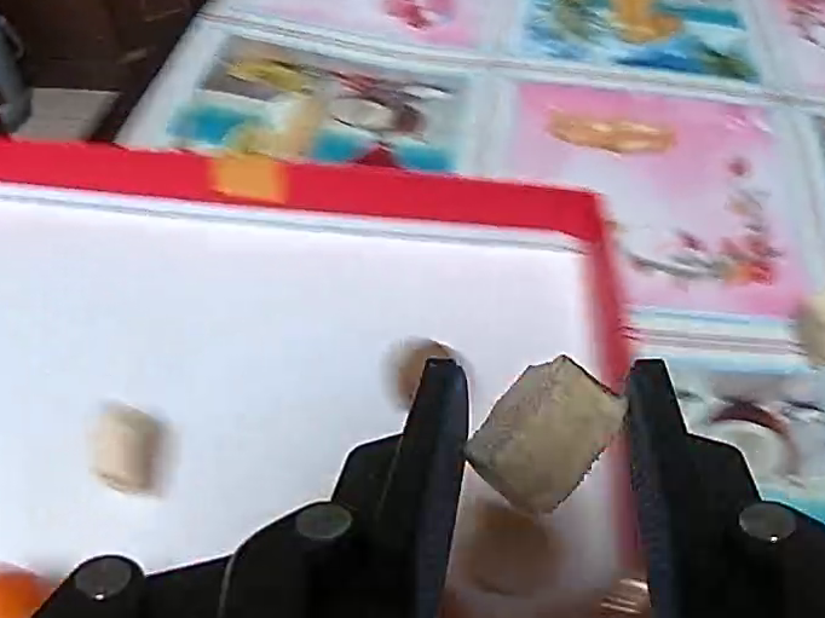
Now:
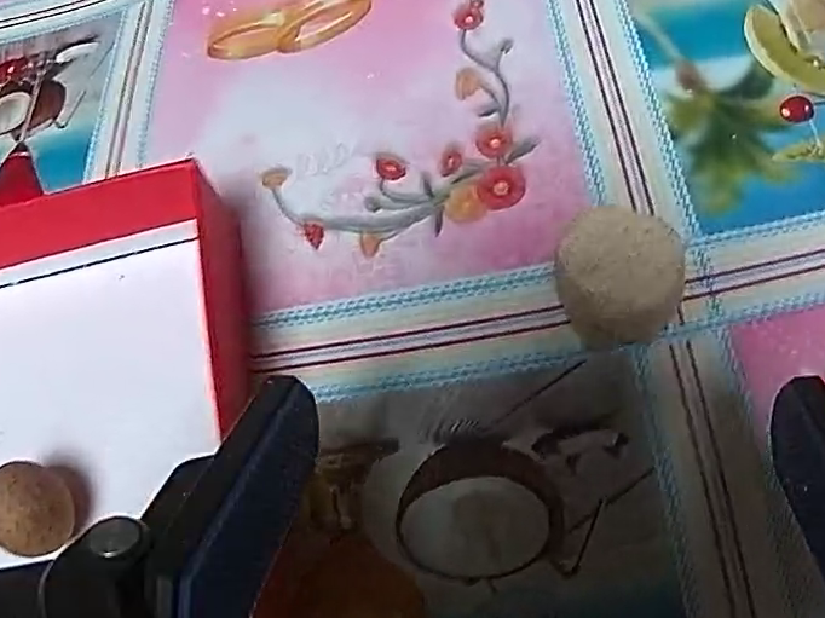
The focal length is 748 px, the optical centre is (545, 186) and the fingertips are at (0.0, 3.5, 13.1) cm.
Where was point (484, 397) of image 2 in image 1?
[750, 380]
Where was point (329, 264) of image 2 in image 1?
[652, 286]
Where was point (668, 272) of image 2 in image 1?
out of view
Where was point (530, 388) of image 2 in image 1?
[776, 381]
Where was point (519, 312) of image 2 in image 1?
[771, 340]
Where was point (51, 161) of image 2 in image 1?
[414, 163]
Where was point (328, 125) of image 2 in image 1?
[645, 205]
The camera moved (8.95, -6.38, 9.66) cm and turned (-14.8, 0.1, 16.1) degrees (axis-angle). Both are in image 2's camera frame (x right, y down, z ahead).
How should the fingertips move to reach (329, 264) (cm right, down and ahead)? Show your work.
Same point in image 1: (652, 286)
Lens distortion: small
Without the rotation = (652, 286) rotated by (14.8, -0.1, -16.1) degrees = (648, 61)
Shift in x = 648 - 329 = 319 px
Pixels from centre = 648 - 545 = 103 px
Depth = (focal length * move right - pixels from centre * move ahead) / shift = (748 * 8.95 - 103 * 9.66) / 319 = (6694.6 - 994.98) / 319 = 5699.62 / 319 = 17.9 cm
Right of the camera: about -5.4 cm
Down from the camera: about 1.9 cm
From the fingertips = (right, down, depth) - fingertips = (-5.4, 1.9, 17.9) - (0.0, 3.5, 13.1) = (-5.4, -1.6, 4.8) cm
Between the fingers? no
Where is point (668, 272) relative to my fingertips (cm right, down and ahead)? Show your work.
Same point in image 1: out of view, so can't triangulate
Estimated depth: about 15.1 cm
Right of the camera = (x - centre x) * depth / focal length = (668 - 545) * 15.1 / 748 = 2.5 cm
Down from the camera = (y - centre y) * depth / focal length = (272 - 186) * 15.1 / 748 = 1.7 cm
From the fingertips = (right, down, depth) - fingertips = (2.5, 1.7, 15.1) - (0.0, 3.5, 13.1) = (2.5, -1.8, 2.0) cm
Between the fingers? no
